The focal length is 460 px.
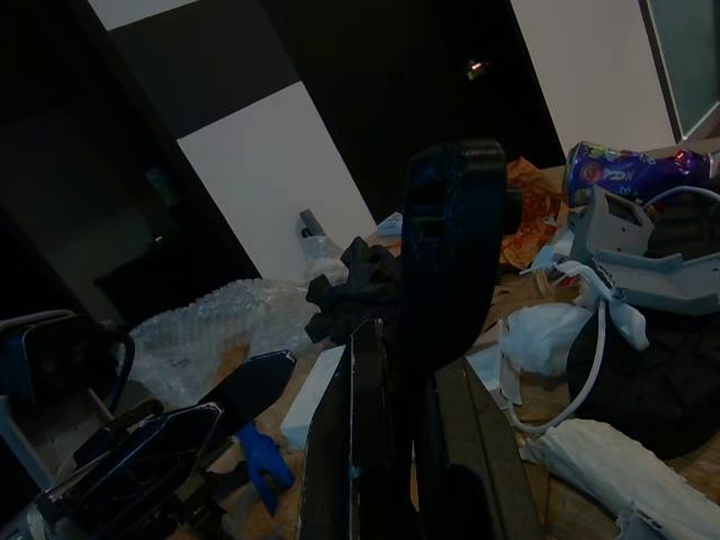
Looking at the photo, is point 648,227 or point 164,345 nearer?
point 648,227

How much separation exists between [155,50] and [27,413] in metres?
0.886

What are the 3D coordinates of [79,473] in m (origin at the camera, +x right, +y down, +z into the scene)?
(-0.104, 0.078, 0.170)

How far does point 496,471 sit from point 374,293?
36.2cm

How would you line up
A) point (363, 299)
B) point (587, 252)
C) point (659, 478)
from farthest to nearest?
point (363, 299)
point (587, 252)
point (659, 478)

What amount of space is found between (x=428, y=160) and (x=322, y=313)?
1.302ft

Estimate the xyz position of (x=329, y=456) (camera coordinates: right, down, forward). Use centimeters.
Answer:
(-0.4, 2.8, 6.7)

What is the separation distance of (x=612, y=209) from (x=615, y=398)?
6.64 inches

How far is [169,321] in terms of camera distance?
0.536 meters

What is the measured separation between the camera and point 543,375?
0.270 metres

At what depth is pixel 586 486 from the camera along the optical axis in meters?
0.197

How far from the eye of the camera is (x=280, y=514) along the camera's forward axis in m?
0.291

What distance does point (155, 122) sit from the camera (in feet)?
2.992

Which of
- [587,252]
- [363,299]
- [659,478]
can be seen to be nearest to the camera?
[659,478]

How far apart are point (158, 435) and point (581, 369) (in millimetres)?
201

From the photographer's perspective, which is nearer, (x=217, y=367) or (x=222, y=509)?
(x=222, y=509)

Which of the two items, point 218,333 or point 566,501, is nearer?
point 566,501

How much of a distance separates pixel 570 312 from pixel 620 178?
166mm

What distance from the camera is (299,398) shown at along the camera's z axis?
37.2 cm

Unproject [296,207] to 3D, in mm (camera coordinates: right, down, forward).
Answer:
(-145, -129, 1066)

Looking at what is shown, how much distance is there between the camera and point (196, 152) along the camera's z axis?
0.951m

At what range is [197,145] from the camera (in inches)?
37.53

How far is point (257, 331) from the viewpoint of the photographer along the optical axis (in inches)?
19.81
